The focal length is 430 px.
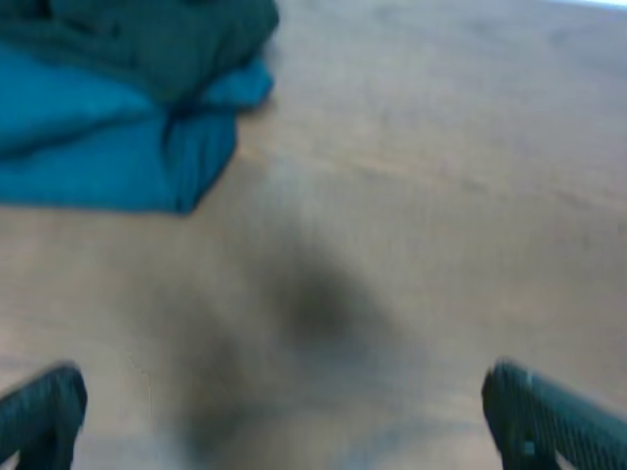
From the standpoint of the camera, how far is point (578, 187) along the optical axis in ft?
1.22

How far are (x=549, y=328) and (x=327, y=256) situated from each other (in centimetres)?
15.7

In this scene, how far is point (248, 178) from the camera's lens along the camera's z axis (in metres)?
0.34

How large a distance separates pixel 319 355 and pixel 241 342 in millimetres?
49

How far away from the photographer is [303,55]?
0.43 metres

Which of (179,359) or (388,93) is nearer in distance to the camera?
(179,359)

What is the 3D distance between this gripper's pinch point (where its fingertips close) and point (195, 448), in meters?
0.17

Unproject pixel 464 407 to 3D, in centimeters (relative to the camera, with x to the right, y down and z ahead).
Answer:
(9.0, 10.4, 25.9)

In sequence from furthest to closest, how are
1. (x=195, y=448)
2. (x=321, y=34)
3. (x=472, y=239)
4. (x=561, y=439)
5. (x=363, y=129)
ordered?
(x=321, y=34) → (x=363, y=129) → (x=472, y=239) → (x=195, y=448) → (x=561, y=439)

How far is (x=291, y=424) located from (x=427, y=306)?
0.12 m

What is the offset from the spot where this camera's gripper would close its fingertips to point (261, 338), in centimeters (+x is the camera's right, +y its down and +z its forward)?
(-2.6, 3.2, 17.1)

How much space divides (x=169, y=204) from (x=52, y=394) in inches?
8.55

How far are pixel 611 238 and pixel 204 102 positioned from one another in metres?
0.33

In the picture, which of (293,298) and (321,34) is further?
(321,34)

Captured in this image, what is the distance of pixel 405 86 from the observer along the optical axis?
1.379 feet

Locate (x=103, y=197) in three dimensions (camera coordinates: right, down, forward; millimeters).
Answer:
(-142, -25, 278)

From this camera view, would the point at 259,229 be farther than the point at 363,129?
No

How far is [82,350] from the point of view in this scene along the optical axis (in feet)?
0.81

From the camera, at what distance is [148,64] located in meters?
0.26

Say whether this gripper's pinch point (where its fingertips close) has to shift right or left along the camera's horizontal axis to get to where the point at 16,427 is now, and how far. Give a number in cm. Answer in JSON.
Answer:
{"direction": "left", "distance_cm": 4.4}

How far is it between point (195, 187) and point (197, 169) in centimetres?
1.3

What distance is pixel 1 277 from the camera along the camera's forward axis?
0.866ft

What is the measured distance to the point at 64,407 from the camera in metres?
0.08

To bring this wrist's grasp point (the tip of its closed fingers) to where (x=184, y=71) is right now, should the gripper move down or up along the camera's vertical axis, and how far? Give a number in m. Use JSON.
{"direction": "up", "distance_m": 0.137}

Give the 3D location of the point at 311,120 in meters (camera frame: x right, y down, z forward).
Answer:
(-0.003, -0.102, 0.379)

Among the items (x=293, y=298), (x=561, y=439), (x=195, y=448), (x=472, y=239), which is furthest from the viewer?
(x=472, y=239)

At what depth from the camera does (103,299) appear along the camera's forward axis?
265mm
